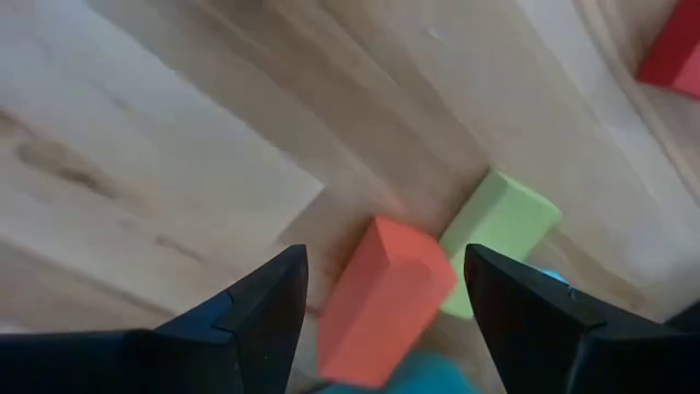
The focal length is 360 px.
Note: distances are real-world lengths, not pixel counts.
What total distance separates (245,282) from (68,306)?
12.0 cm

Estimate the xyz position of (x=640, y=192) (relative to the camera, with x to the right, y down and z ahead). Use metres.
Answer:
(0.125, -0.003, 0.157)

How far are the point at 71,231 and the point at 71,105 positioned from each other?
4.9 centimetres

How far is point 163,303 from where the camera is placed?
0.498ft

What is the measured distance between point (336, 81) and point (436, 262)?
0.074m

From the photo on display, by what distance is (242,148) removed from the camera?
125mm

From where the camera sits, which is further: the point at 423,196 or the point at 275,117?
the point at 423,196

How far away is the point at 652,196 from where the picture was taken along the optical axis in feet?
0.522

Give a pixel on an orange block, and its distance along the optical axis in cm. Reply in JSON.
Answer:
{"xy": [382, 294], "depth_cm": 12.6}

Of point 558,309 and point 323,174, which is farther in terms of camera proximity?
point 323,174

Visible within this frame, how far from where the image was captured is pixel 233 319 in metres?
0.063

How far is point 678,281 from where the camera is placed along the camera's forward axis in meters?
0.188

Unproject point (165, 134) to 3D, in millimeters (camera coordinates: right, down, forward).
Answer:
(-65, -22, 119)

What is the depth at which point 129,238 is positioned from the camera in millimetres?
135

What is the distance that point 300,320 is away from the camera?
95 millimetres

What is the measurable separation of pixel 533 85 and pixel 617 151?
0.169 ft

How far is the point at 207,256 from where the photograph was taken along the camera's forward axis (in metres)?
0.144

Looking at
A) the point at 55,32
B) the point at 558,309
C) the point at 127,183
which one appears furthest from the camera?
the point at 127,183
